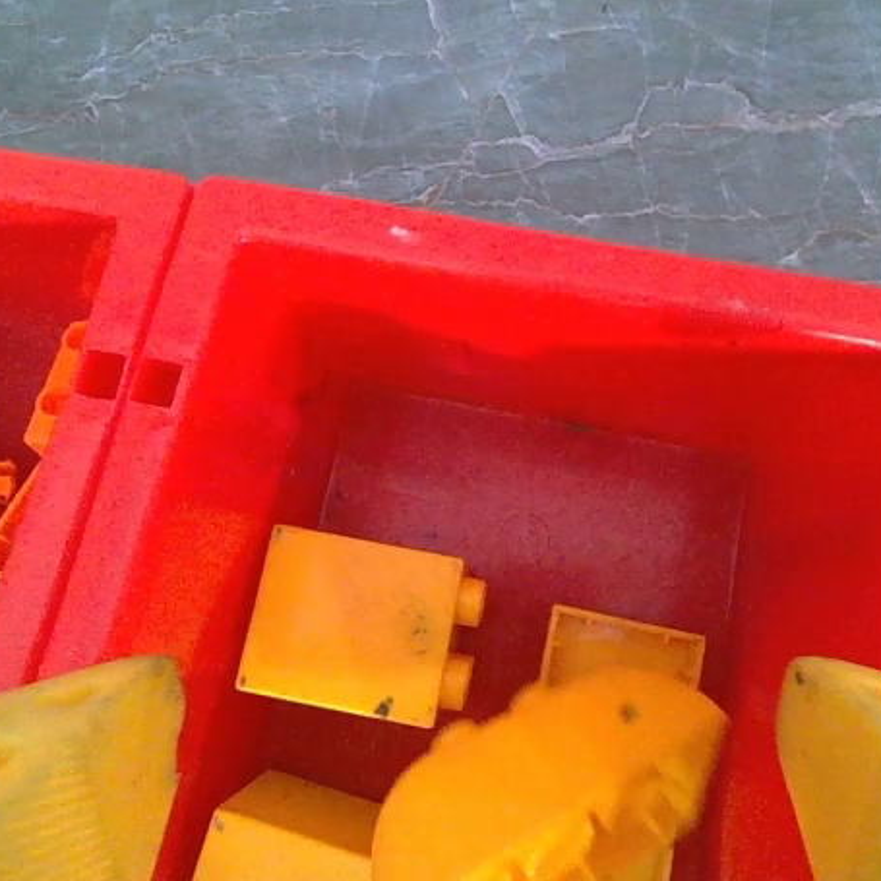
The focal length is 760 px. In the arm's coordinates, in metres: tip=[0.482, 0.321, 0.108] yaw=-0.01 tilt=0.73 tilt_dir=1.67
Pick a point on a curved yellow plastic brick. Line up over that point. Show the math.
Curved yellow plastic brick: pixel (581, 783)
Spot straight below the gripper: (516, 662)
Gap right in the picture ≈ 0.013 m
Gap up in the picture ≈ -0.018 m
Picture right, in the arm's axes = (cos(yaw), sin(yaw)) = (cos(-0.01), sin(-0.01)) = (1.000, -0.010)
Picture up, in the arm's axes = (-sin(yaw), cos(yaw)) = (0.010, 1.000)
Move = gap right × picture right + gap up × picture up = 0.013 × (1.000, -0.010) + (-0.018) × (0.010, 1.000) = (0.013, -0.018) m
Goal = tip + move = (0.482, 0.321) + (0.013, -0.018) = (0.495, 0.303) m
Distance to move = √(0.013² + (-0.018)²) = 0.022 m
Lined up before moving (within 0.02 m)? 0.022 ≥ 0.02, so no
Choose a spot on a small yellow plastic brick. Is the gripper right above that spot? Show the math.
Small yellow plastic brick: pixel (353, 614)
Spot straight below the gripper: (516, 662)
Gap right in the picture ≈ -0.029 m
Gap up in the picture ≈ 0.010 m
Picture right, in the arm's axes = (cos(yaw), sin(yaw)) = (cos(-0.01), sin(-0.01)) = (1.000, -0.010)
Picture up, in the arm's axes = (-sin(yaw), cos(yaw)) = (0.010, 1.000)
Move = gap right × picture right + gap up × picture up = -0.029 × (1.000, -0.010) + 0.010 × (0.010, 1.000) = (-0.029, 0.010) m
Goal = tip + move = (0.482, 0.321) + (-0.029, 0.010) = (0.453, 0.331) m
Distance to move = √((-0.029)² + 0.010²) = 0.031 m
Lined up (within 0.02 m)? 0.031 ≥ 0.02, so no
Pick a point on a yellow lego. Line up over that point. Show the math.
Yellow lego: pixel (289, 827)
Spot straight below the gripper: (516, 662)
Gap right in the picture ≈ -0.040 m
Gap up in the picture ≈ -0.028 m
Picture right, in the arm's axes = (cos(yaw), sin(yaw)) = (cos(-0.01), sin(-0.01)) = (1.000, -0.010)
Picture up, in the arm's axes = (-sin(yaw), cos(yaw)) = (0.010, 1.000)
Move = gap right × picture right + gap up × picture up = -0.040 × (1.000, -0.010) + (-0.028) × (0.010, 1.000) = (-0.040, -0.028) m
Goal = tip + move = (0.482, 0.321) + (-0.040, -0.028) = (0.442, 0.293) m
Distance to move = √((-0.040)² + (-0.028)²) = 0.049 m
Lined up before moving (within 0.02 m)? 0.049 ≥ 0.02, so no
